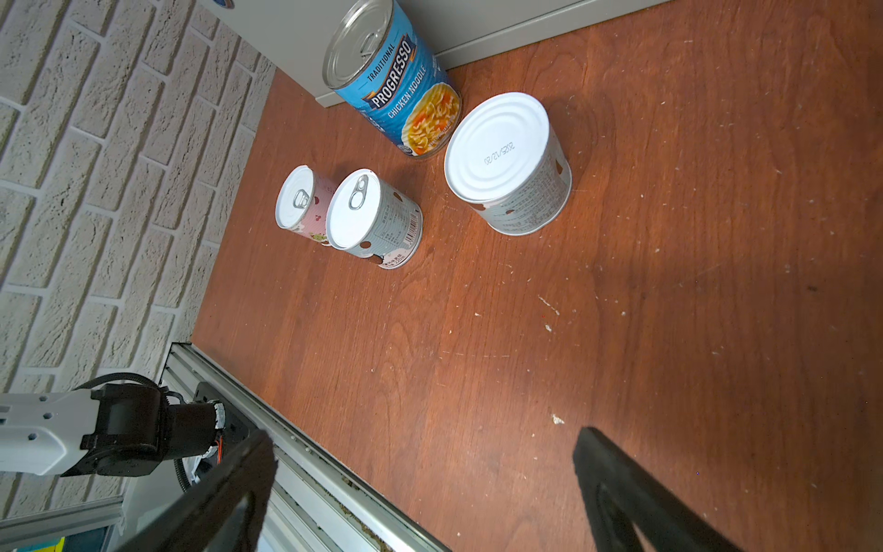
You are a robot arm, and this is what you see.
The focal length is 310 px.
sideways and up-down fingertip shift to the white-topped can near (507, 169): Right by 2 inches / up by 2 inches.
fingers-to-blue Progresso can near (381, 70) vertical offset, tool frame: Up by 4 inches.
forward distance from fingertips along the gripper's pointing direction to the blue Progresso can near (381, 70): 9 inches.
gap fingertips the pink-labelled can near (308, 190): 12 inches.
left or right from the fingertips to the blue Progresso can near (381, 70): Left.
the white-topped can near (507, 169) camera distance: 8 inches.
